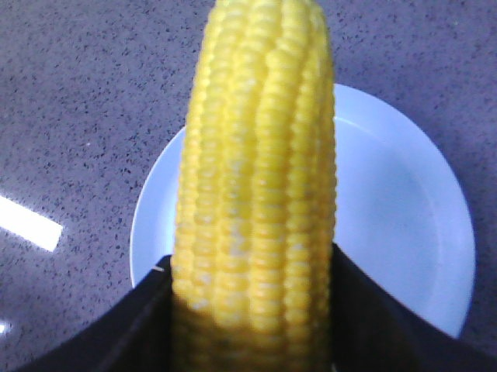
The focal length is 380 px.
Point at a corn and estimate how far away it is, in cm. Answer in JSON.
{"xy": [256, 205], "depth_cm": 8.6}
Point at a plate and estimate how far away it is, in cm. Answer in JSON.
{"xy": [404, 229], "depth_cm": 20.7}
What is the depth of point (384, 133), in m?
0.217
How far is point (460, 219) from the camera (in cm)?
18.9
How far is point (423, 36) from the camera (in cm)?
24.0
